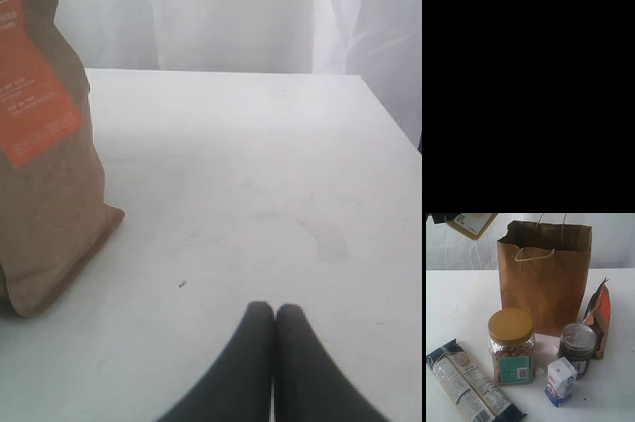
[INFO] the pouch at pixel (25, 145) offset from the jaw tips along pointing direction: 18 cm
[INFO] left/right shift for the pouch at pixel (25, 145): left: 15 cm
